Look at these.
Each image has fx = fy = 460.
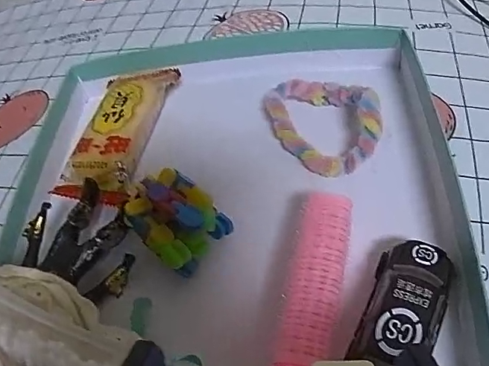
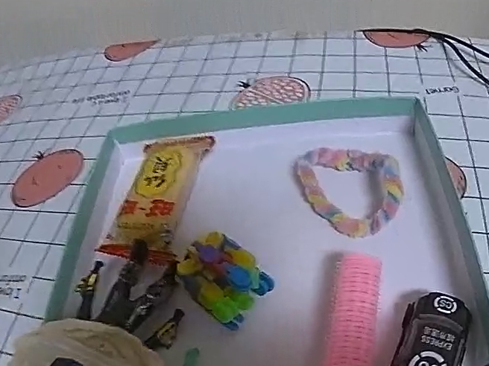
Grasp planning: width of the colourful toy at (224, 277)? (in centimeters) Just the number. 4.4
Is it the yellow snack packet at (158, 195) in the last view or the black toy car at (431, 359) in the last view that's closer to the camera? black toy car
